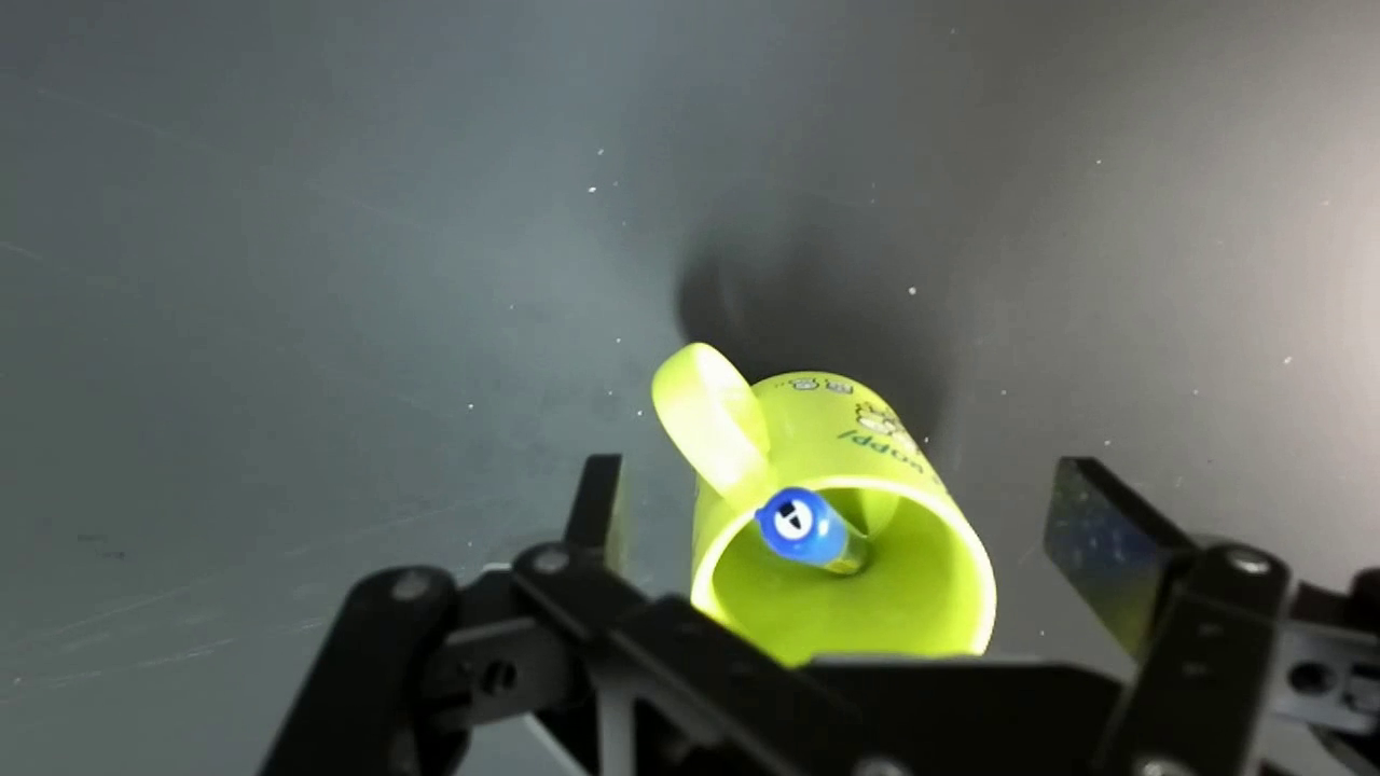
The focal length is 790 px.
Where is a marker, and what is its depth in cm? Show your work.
Position in the image: (812, 537)
Edge pixels: (790, 560), (835, 511)
Apparent span = sqrt((835 - 790)^2 + (560 - 511)^2) = 67 px
Real span ≈ 1.7 cm
Distance from the camera = focal length * real span / apparent span = 790 * 1.7 / 67 = 20.0 cm
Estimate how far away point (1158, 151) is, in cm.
27.1
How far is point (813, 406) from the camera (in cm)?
26.0
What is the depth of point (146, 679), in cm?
35.5
